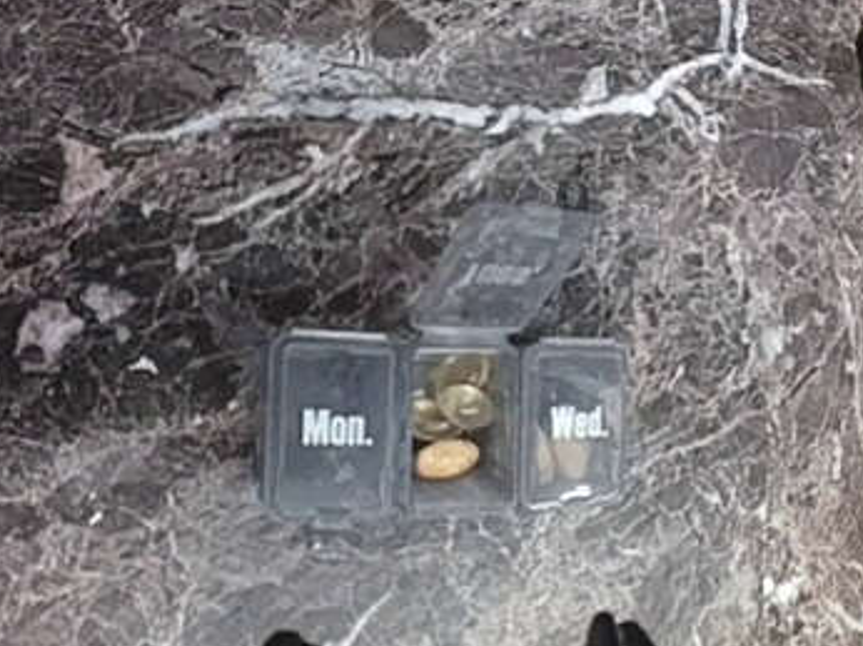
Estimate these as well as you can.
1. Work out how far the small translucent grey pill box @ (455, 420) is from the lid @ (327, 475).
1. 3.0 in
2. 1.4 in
2
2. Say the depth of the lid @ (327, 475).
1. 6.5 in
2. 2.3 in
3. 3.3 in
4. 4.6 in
1
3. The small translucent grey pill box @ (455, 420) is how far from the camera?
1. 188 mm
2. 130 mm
1
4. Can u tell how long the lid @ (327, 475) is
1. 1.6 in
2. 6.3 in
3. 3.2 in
1
